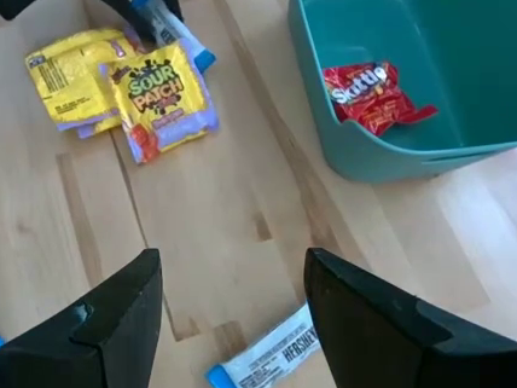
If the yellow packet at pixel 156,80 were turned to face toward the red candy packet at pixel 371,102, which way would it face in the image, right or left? Right
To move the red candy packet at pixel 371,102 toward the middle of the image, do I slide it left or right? Left
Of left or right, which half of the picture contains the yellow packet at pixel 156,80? Left
